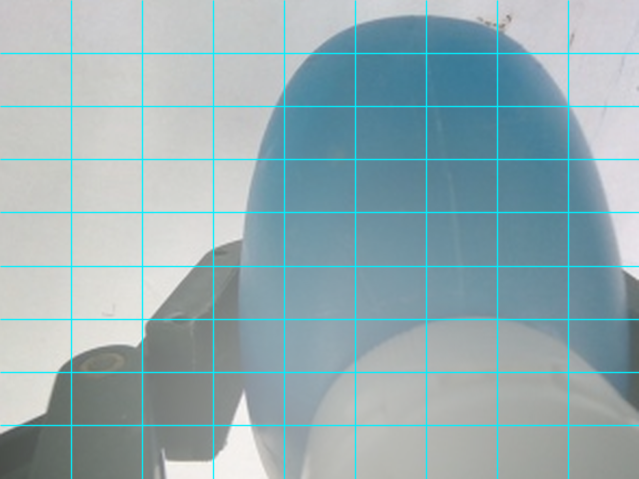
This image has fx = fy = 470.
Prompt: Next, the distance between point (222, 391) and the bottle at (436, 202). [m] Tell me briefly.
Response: Estimated: 0.049 metres.

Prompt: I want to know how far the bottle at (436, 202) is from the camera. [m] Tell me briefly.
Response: About 0.069 metres.

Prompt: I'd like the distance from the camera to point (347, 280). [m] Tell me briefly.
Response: 0.069 metres or so.

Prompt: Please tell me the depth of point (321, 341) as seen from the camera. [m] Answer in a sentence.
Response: It's 0.069 metres away.

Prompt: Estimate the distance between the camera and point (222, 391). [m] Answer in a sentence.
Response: It's 0.083 metres away.

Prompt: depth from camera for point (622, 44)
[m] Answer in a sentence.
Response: Point (622, 44) sits about 0.195 metres away.

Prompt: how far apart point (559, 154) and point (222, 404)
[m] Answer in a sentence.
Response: That's roughly 0.071 metres.

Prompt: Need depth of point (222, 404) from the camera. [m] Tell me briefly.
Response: Approximately 0.083 metres.

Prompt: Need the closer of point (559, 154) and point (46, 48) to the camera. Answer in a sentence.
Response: Point (559, 154) sits closer.

